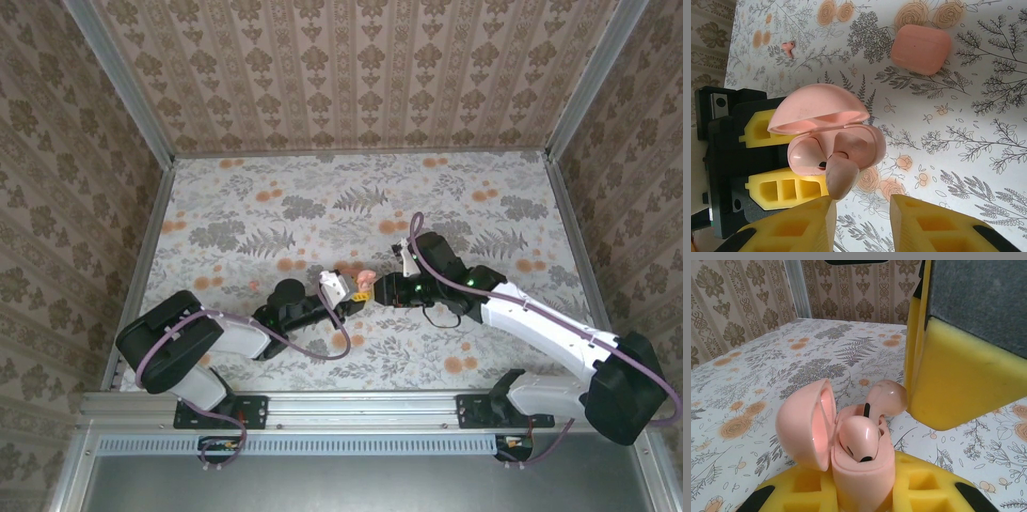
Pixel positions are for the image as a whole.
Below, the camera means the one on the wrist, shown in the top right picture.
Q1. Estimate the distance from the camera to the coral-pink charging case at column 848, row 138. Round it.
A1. About 10 centimeters.

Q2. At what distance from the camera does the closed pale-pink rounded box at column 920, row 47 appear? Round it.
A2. Depth: 20 centimeters.

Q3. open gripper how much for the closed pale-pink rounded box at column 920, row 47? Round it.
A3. Around 6 centimeters, I'd say.

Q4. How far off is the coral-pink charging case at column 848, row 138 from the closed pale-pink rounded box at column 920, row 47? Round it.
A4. Straight line: 15 centimeters.

